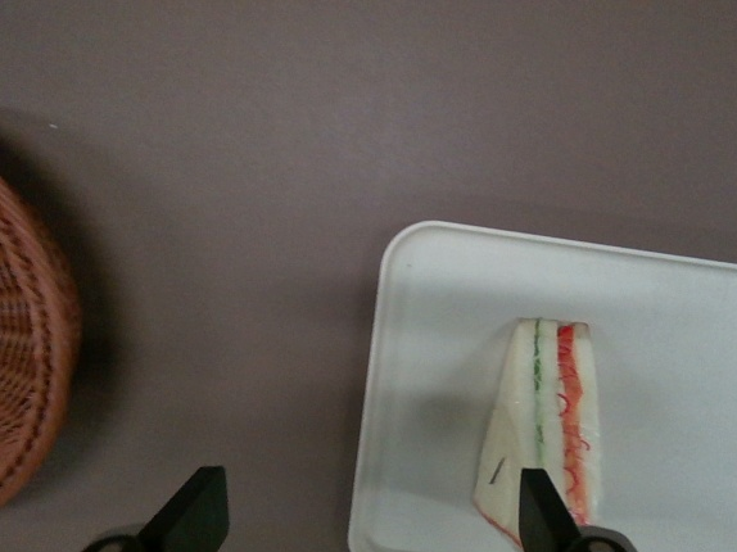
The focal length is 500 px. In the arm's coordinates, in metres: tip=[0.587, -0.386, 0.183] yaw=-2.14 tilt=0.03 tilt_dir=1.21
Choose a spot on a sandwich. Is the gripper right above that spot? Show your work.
Sandwich: at (546, 411)
Where the gripper would land: (402, 346)
Gap right in the image ≈ 0.087 m
Gap up in the image ≈ -0.028 m
Image right, in the arm's axes = (cos(yaw), sin(yaw)) = (cos(-2.14), sin(-2.14)) = (-0.539, -0.842)
Image up, in the arm's axes = (-sin(yaw), cos(yaw)) = (0.842, -0.539)
Move = gap right * image right + gap up * image up = 0.087 * (-0.539, -0.842) + (-0.028) * (0.842, -0.539) = (-0.070, -0.058) m
New position = tip + move = (0.587, -0.386) + (-0.070, -0.058) = (0.517, -0.444) m
Length of the move = sqrt((-0.070)^2 + (-0.058)^2) = 0.091 m
Lined up (within 0.02 m)? 0.091 >= 0.02, so no
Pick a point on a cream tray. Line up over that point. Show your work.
Cream tray: at (719, 387)
Where the gripper would land: (402, 346)
Gap right in the image ≈ 0.218 m
Gap up in the image ≈ -0.031 m
Image right, in the arm's axes = (cos(yaw), sin(yaw)) = (cos(-2.14), sin(-2.14)) = (-0.539, -0.842)
Image up, in the arm's axes = (-sin(yaw), cos(yaw)) = (0.842, -0.539)
Move = gap right * image right + gap up * image up = 0.218 * (-0.539, -0.842) + (-0.031) * (0.842, -0.539) = (-0.144, -0.167) m
New position = tip + move = (0.587, -0.386) + (-0.144, -0.167) = (0.443, -0.553) m
Length of the move = sqrt((-0.144)^2 + (-0.167)^2) = 0.221 m
Already lined up (within 0.02 m)? 0.221 >= 0.02, so no
